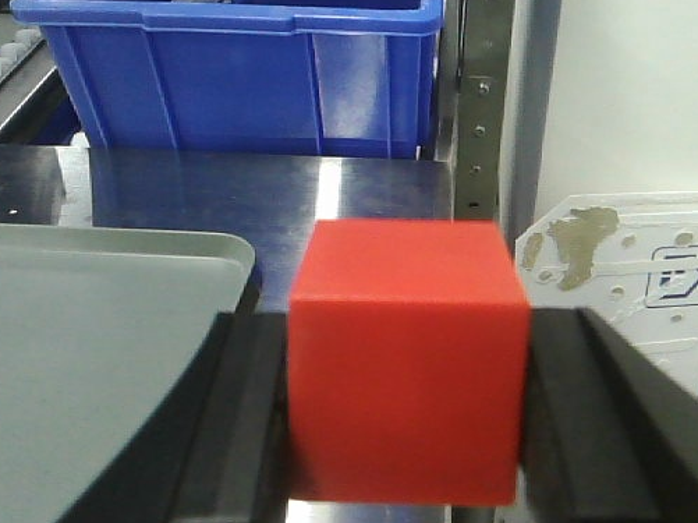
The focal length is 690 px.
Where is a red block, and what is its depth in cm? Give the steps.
Pixel: (407, 356)
Opposite edges: (288, 358), (526, 365)
Apparent size = √((526 − 288)² + (365 − 358)²) = 238 px
Actual size ≈ 3.4 cm
Distance = focal length × actual size ÷ apparent size = 690 × 3.4 ÷ 238 = 9.9 cm
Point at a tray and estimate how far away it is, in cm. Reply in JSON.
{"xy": [82, 332], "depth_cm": 42.2}
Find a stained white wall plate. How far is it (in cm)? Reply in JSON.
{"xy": [647, 262], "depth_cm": 88.6}
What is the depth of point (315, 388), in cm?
9.8
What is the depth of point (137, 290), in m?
0.46
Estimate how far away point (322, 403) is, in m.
0.10
